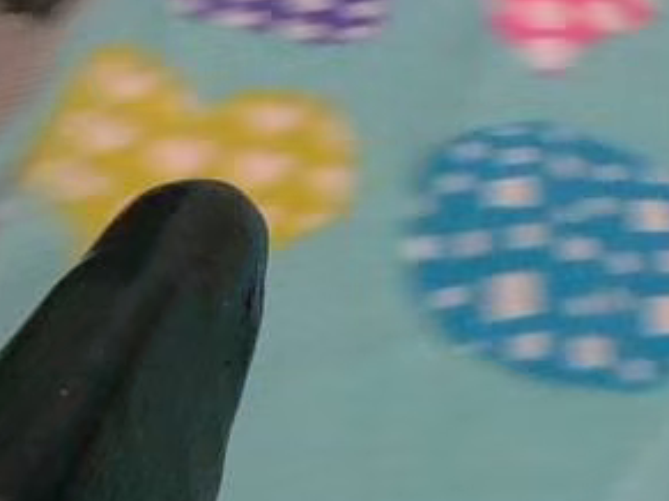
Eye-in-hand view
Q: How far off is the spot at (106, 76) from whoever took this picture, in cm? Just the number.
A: 39.0
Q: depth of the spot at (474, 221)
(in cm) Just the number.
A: 35.7
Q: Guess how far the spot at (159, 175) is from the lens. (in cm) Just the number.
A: 35.8
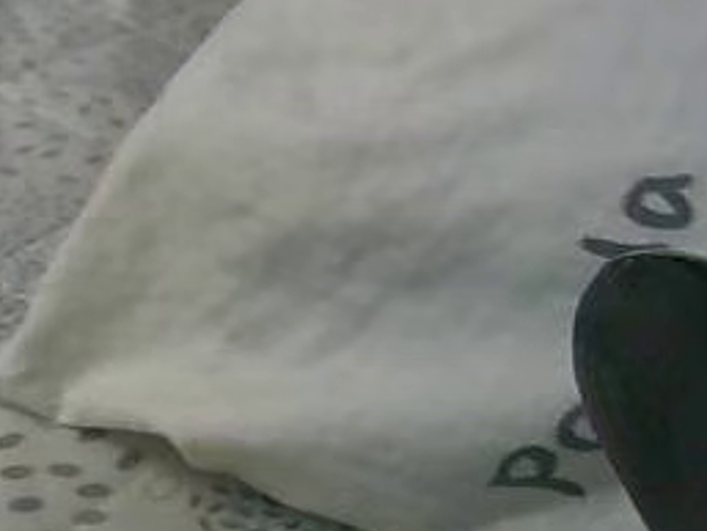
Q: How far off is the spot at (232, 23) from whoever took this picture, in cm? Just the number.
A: 33.6
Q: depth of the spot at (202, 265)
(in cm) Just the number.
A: 30.7
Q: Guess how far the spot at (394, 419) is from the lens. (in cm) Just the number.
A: 28.7
